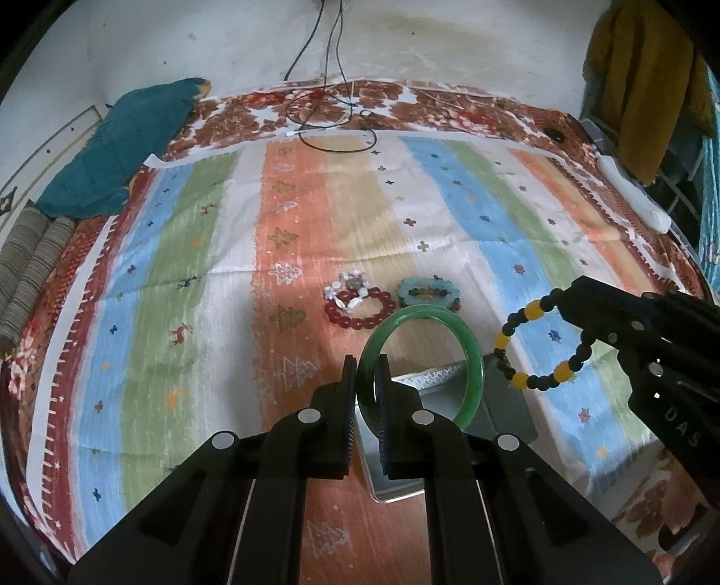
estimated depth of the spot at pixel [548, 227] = 17.6 inches
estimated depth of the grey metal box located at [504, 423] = 8.5 inches
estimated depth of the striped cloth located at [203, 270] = 13.0 inches
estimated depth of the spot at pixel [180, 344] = 10.5 inches
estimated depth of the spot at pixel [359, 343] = 11.4 inches
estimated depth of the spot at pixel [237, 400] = 9.3 inches
